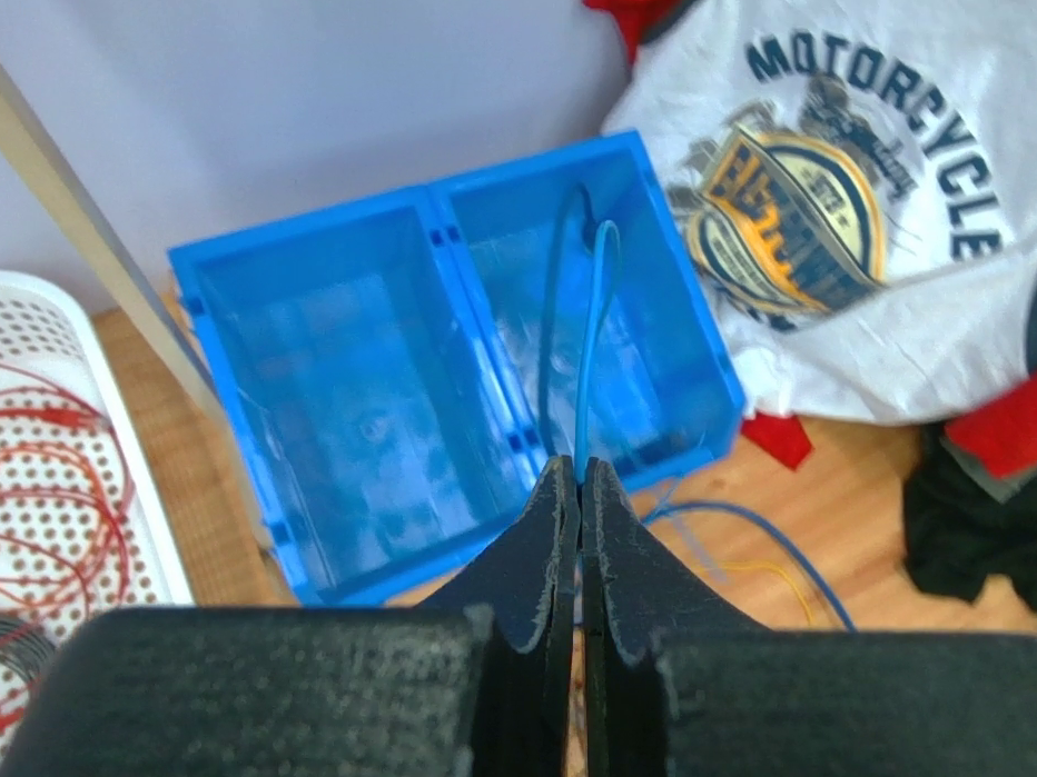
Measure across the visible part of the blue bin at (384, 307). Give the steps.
Actual size ≈ 29.7 cm
Edges: (238, 439), (692, 272)
Size in pixels = sqrt((692 - 238)^2 + (439 - 272)^2) = 484 px
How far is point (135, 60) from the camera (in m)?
0.406
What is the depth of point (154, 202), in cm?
49.7
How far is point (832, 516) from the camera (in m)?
0.580
